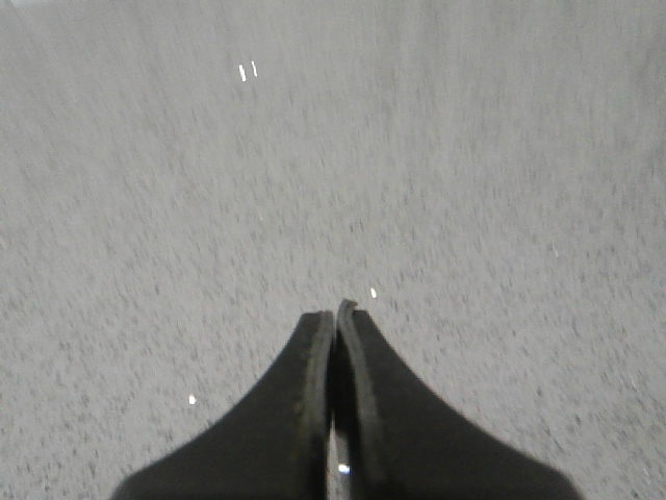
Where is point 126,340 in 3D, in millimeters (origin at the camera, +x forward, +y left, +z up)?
(292, 118, -64)

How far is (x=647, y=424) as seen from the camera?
0.244 metres

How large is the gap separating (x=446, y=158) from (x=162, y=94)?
0.253 m

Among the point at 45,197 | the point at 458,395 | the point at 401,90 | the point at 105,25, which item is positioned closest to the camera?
the point at 458,395

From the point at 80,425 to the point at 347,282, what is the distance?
0.521ft

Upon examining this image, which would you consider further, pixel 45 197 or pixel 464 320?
pixel 45 197

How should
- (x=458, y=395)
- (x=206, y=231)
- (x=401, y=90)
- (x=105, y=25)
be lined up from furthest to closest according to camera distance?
(x=105, y=25) > (x=401, y=90) > (x=206, y=231) > (x=458, y=395)

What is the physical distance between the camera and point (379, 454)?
0.215 ft

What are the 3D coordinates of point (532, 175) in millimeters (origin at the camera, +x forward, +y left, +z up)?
(356, -138, 36)

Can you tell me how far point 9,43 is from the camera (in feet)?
1.715

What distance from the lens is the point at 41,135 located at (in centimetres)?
42.1

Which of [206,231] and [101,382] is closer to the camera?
[101,382]

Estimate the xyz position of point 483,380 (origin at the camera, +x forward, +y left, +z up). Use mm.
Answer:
(263, -77, -79)

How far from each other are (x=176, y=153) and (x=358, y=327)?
32.3cm

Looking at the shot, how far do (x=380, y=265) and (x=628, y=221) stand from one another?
0.159 meters

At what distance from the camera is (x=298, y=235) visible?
0.334 m

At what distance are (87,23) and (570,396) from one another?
554 millimetres

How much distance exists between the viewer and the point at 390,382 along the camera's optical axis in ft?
0.281

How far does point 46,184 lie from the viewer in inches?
15.06

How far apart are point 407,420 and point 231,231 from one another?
0.279m

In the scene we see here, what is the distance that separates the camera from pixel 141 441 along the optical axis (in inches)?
10.00

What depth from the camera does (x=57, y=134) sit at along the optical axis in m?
0.421

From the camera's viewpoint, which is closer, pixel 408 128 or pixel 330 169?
pixel 330 169
